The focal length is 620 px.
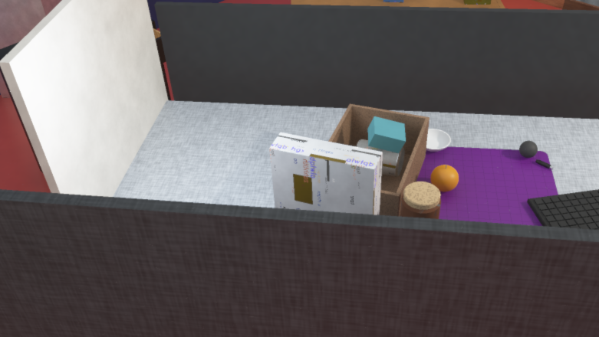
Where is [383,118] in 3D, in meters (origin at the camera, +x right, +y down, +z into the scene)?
(0.206, -0.124, 1.532)

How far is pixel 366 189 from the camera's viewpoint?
115.2cm

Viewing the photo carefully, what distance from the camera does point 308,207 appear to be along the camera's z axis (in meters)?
1.239

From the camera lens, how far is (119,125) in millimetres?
1518

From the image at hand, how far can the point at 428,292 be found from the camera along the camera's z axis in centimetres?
78.9

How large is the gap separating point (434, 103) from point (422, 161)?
353mm

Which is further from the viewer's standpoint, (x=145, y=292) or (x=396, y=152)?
(x=396, y=152)

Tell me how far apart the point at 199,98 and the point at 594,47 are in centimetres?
113.1

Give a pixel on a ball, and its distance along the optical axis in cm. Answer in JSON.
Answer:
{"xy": [528, 148], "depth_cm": 151.7}

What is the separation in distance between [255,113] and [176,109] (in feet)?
0.767

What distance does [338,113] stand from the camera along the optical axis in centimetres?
173.5

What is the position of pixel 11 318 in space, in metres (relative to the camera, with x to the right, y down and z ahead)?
(-0.453, 0.236, 0.969)

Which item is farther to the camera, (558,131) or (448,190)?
(558,131)

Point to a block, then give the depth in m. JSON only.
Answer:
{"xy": [386, 135], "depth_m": 1.426}

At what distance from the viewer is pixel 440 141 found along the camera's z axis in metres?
1.606

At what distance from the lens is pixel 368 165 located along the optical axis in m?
1.123

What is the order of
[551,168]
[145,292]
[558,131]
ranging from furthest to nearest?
[558,131] → [551,168] → [145,292]

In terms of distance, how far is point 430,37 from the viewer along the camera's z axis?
169.0 centimetres

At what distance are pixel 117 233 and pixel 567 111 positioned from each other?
4.632 ft

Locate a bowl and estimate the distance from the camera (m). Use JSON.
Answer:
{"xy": [437, 140], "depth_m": 1.610}
